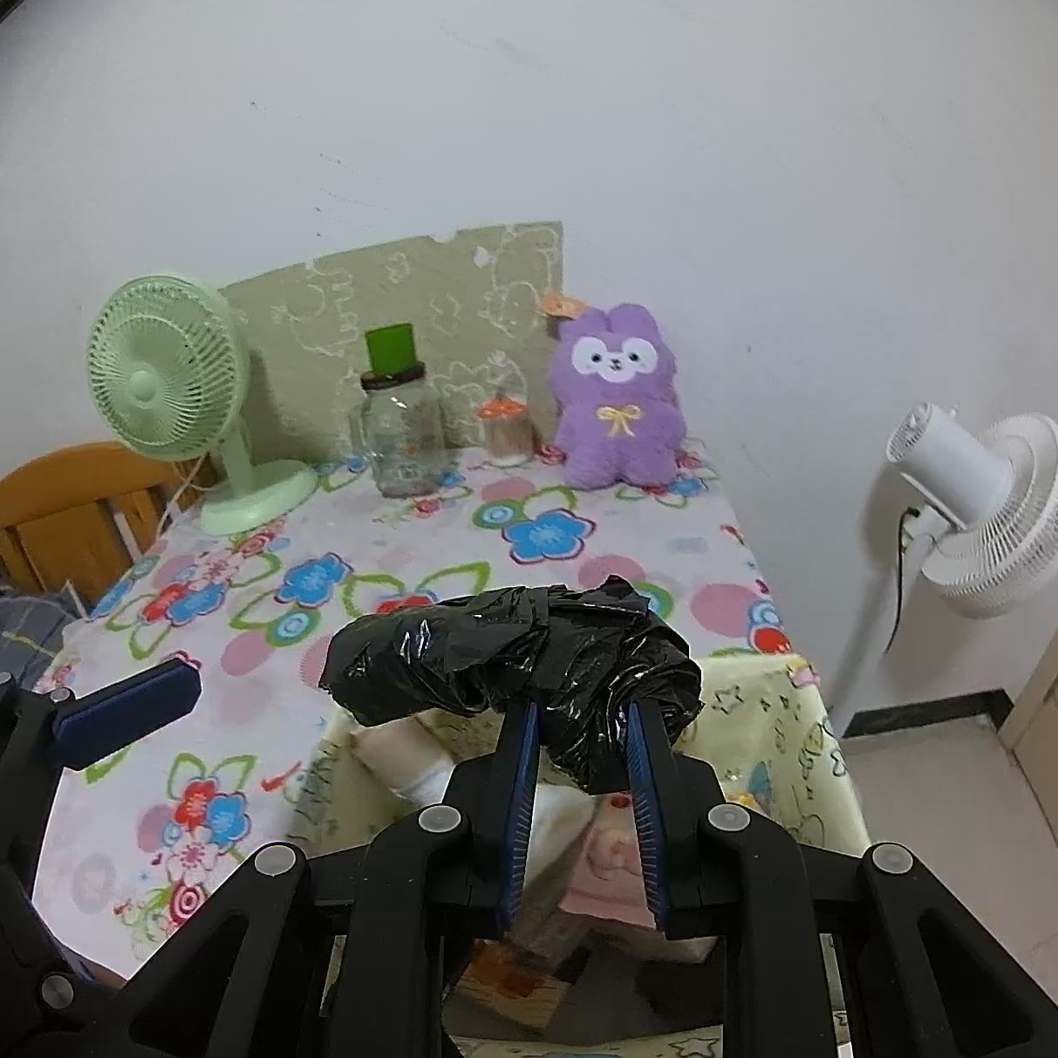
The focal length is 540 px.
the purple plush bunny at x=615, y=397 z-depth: 0.522 meters
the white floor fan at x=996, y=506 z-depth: 0.492 meters
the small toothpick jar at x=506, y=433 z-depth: 0.587 meters
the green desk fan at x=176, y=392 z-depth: 0.396 meters
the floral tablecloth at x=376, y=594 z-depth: 0.423 meters
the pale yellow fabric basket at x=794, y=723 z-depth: 0.198 meters
